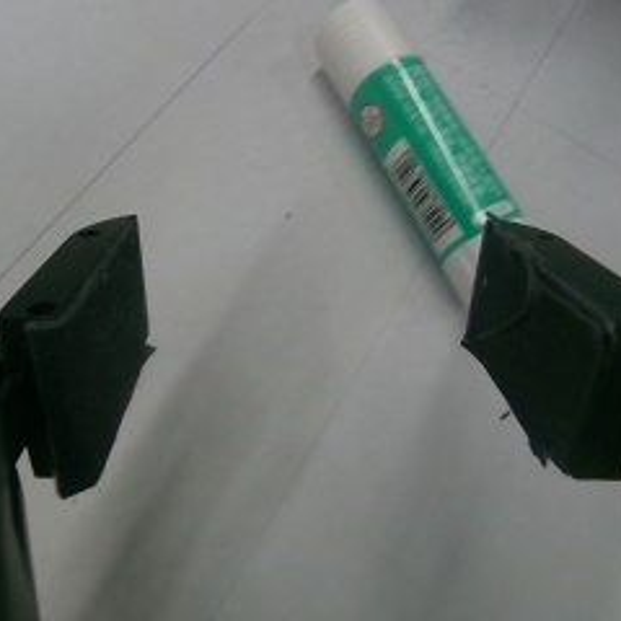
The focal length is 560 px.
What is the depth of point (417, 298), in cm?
16.2
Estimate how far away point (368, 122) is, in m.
0.16
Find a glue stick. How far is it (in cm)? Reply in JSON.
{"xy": [415, 135], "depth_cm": 15.2}
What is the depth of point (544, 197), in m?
0.18
